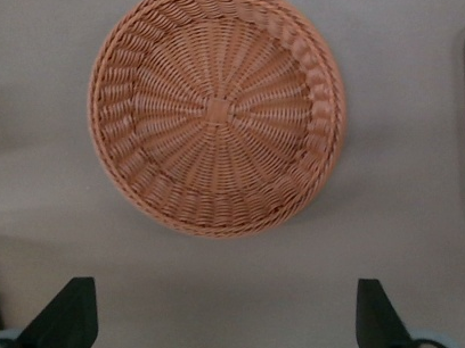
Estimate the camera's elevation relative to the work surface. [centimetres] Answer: 54.3cm
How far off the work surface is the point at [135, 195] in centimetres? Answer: 5.2cm
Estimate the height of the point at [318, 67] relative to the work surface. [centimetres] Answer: 4.8cm
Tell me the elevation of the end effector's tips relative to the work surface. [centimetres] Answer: 39.5cm
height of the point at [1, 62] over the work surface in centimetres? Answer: 0.0cm
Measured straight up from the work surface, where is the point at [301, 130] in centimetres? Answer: 1.7cm
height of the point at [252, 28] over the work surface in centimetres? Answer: 1.6cm
